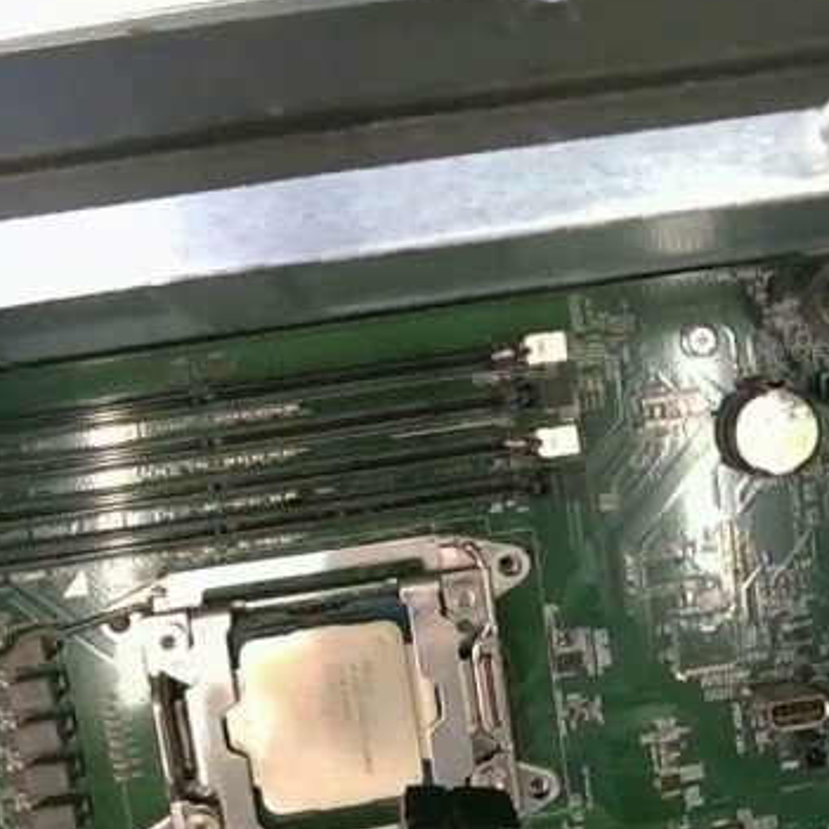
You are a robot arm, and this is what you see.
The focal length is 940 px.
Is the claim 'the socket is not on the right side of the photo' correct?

Yes.

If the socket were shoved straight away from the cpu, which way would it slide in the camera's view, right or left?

Left.

